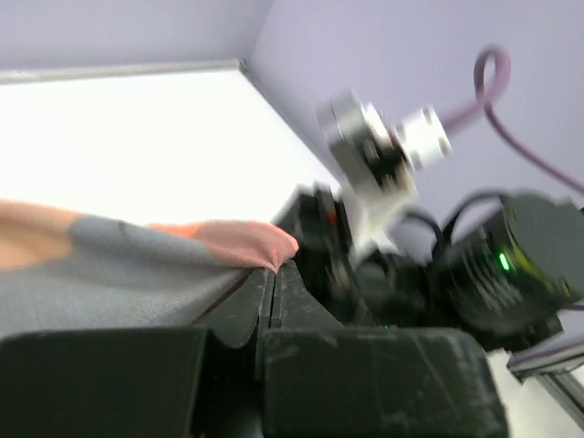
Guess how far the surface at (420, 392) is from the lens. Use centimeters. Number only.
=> 3.1
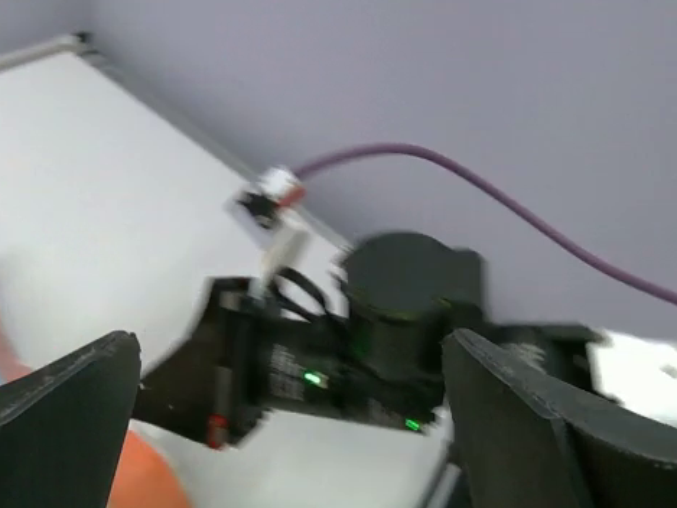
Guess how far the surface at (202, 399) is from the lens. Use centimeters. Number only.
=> 34.0
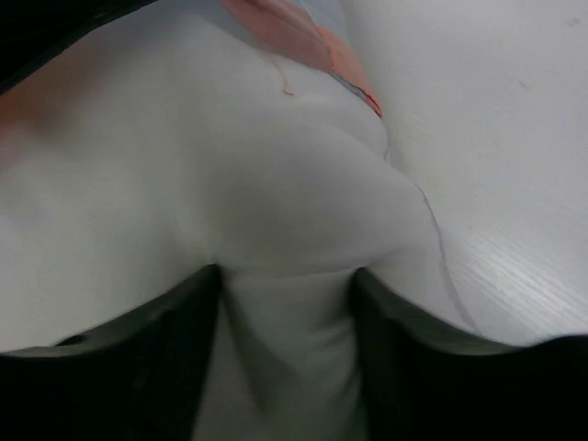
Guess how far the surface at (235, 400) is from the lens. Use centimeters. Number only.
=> 13.7
